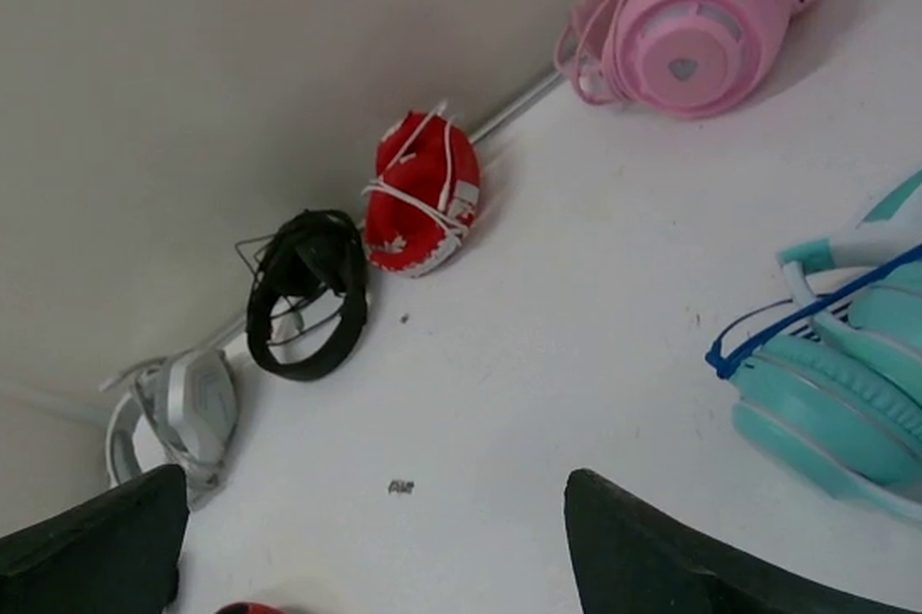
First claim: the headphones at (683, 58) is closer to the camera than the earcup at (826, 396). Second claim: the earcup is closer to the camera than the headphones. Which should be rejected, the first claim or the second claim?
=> the first claim
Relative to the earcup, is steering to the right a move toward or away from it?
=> toward
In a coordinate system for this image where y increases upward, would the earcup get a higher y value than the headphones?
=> no
